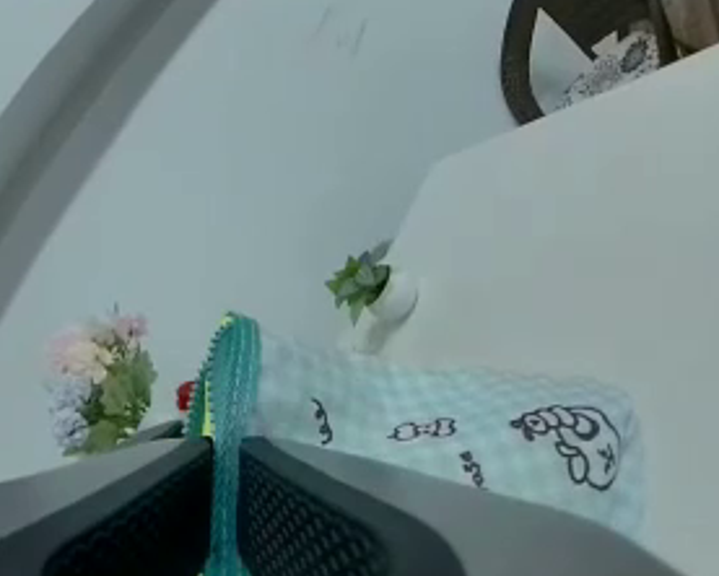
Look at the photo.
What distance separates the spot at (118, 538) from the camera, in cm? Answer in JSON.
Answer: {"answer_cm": 6.0}
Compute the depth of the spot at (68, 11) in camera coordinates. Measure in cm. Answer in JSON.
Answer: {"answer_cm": 51.2}
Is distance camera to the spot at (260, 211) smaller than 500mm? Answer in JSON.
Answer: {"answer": false}
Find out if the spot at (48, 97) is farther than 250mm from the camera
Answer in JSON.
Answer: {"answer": true}
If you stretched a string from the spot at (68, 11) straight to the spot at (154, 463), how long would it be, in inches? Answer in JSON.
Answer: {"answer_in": 34.6}
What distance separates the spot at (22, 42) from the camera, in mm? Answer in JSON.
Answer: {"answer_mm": 472}
